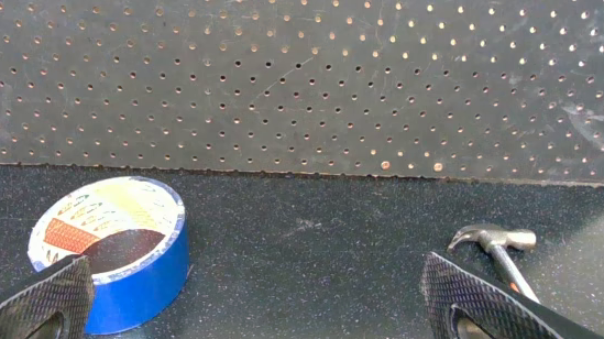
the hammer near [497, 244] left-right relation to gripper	Right.
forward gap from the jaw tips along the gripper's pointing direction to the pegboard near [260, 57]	0.228 m.
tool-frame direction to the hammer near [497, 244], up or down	Down.
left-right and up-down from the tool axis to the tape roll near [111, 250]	Left by 0.110 m / down by 0.118 m.
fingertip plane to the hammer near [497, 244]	0.130 m.
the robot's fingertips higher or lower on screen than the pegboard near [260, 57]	Lower.
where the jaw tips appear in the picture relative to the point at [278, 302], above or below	Above.
